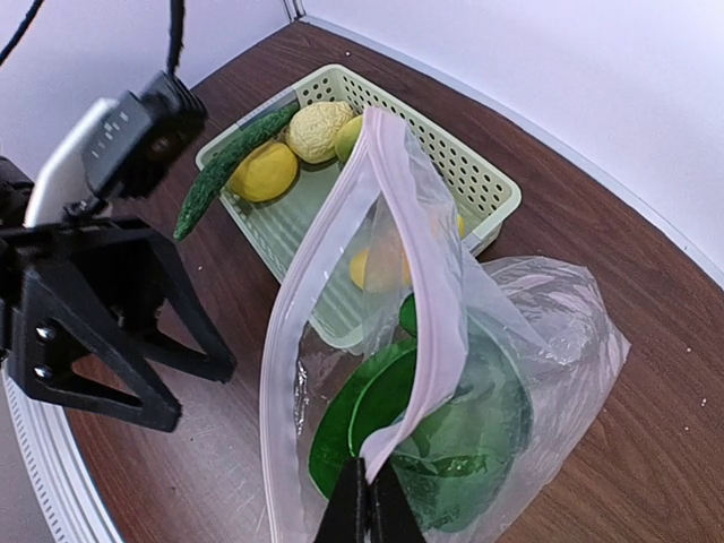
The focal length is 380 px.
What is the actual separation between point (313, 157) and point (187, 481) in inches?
15.11

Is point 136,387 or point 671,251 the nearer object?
point 136,387

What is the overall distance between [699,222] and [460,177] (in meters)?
0.30

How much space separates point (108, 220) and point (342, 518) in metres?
0.18

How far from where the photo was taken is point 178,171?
512 mm

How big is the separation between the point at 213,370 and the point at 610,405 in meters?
0.34

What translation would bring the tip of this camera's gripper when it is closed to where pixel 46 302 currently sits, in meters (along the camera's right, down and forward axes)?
(-0.119, -0.042, 0.014)

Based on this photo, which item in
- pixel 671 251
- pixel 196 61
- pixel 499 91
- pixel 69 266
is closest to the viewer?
pixel 69 266

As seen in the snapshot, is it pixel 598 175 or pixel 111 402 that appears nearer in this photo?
pixel 111 402

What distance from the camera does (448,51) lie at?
48.5 cm

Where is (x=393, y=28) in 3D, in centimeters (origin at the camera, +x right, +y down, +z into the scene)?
(4.1, -38.5, 53.3)

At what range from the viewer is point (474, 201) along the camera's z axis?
38.2 centimetres

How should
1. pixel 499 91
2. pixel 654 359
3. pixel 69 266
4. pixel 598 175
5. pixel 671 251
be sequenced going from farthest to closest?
pixel 499 91, pixel 598 175, pixel 671 251, pixel 654 359, pixel 69 266

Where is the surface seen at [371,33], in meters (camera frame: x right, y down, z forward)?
(0.007, -0.408, 0.580)

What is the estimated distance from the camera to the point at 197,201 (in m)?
0.35

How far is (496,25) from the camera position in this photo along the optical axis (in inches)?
15.23

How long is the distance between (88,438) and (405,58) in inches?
27.74

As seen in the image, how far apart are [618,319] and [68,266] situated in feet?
1.40

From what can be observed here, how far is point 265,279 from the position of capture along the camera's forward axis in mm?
410

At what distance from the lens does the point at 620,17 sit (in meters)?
0.26

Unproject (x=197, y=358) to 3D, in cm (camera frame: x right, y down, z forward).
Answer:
(-8.6, 4.5, 17.7)

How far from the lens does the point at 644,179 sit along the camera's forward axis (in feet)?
1.20

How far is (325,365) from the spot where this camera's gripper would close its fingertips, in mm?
264

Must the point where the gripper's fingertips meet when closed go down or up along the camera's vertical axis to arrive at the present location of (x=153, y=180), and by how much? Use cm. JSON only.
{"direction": "up", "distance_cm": 9.3}

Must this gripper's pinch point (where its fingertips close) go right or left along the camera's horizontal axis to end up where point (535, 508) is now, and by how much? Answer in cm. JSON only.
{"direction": "right", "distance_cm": 14.7}

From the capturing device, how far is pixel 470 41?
17.29 inches

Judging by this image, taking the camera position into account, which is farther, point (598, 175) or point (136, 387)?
point (598, 175)
